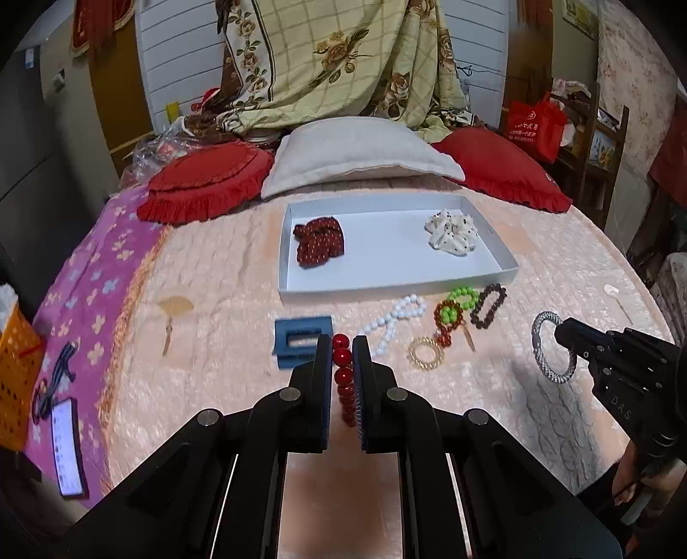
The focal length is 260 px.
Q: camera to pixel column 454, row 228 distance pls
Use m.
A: 0.391 meters
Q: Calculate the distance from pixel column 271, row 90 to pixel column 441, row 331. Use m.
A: 1.016 meters
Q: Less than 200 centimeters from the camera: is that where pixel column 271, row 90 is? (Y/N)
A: Y
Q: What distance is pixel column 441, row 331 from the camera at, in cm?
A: 29.4 centimeters
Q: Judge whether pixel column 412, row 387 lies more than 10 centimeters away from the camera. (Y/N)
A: Y
